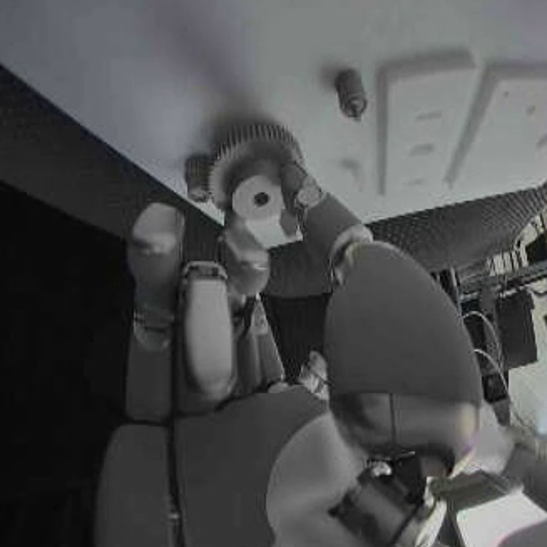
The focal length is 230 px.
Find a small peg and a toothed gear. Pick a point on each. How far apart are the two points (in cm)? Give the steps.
Small peg: at (347, 89), depth ≈ 9.2 cm
Toothed gear: at (250, 166), depth ≈ 12.2 cm
Difference across the image ≈ 5.3 cm
Depth difference = 12.2 - 9.2 = 3.0 cm
Straight-line distance = √(difference across the image² + depth difference²) = √(5.3² + 3.0²) = 6.1 cm
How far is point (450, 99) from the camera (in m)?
0.094
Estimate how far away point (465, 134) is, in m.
0.118
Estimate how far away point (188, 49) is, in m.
0.077
